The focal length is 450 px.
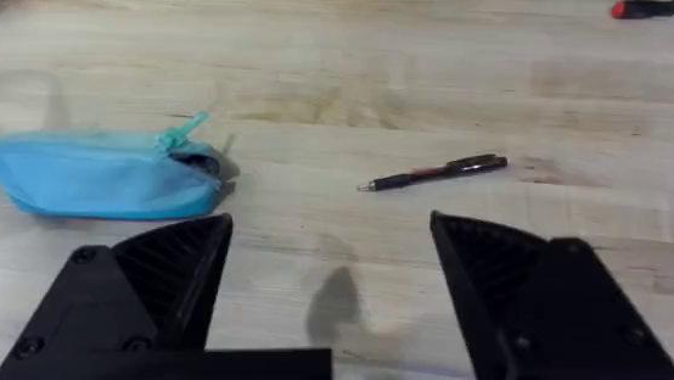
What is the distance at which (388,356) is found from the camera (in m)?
0.392

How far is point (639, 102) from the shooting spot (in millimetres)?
440

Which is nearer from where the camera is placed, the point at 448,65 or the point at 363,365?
the point at 363,365

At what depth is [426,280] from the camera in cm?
40.8

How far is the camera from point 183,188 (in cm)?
40.7

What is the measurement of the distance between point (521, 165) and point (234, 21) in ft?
1.155

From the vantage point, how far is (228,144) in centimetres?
46.5

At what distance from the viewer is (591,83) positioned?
450 mm

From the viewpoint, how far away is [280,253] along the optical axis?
0.427 metres

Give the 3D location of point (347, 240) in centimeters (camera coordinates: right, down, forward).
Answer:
(1.0, 4.8, 42.5)

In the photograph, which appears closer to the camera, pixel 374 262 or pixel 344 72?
pixel 374 262

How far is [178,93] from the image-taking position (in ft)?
1.606

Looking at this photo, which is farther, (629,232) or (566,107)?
(566,107)

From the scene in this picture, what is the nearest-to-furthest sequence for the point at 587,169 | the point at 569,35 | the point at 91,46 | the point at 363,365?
the point at 363,365 → the point at 587,169 → the point at 569,35 → the point at 91,46

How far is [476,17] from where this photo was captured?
0.485m

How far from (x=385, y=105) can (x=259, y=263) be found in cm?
20.5

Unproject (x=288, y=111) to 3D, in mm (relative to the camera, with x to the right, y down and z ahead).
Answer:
(-51, -84, 471)

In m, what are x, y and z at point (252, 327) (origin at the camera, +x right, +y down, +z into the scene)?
(-0.078, 0.126, 0.409)

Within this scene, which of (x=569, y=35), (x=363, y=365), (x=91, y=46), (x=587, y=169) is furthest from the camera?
(x=91, y=46)

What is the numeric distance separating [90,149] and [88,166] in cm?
1.5

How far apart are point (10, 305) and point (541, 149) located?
54.4 cm

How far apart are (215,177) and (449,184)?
22.4cm

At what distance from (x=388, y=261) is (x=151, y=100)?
313mm
